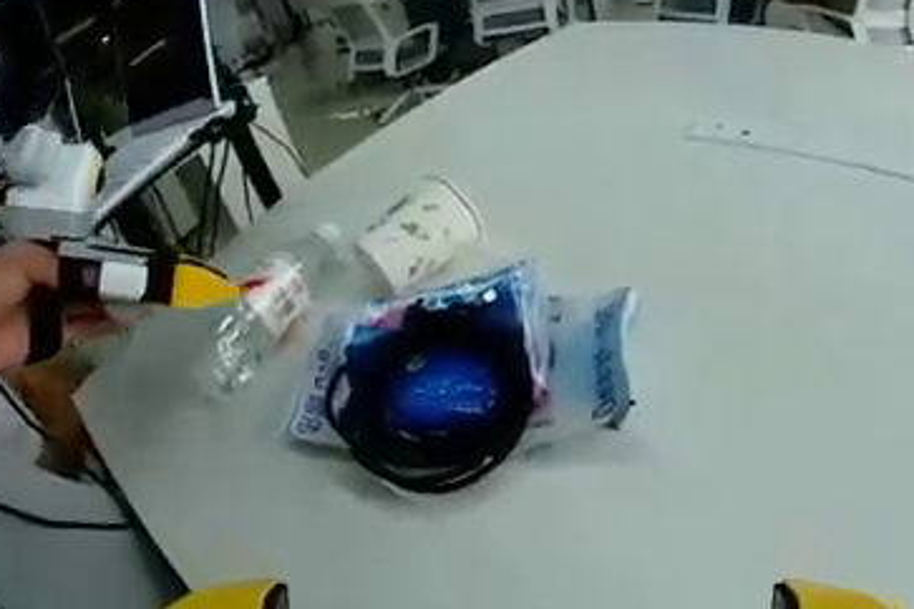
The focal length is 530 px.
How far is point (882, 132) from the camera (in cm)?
44.2
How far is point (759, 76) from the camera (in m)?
0.60
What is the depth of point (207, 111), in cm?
49.1
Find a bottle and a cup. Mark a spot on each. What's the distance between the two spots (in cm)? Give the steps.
Bottle: pixel (253, 328), depth ~ 35.9 cm
Cup: pixel (431, 222), depth ~ 36.9 cm
Offset across the image ~ 15.3 cm
Depth offset = 36.9 - 35.9 = 1.0 cm
Distance = sqrt(offset across the image**2 + depth offset**2) = sqrt(15.3**2 + 1.0**2) = 15.3 cm
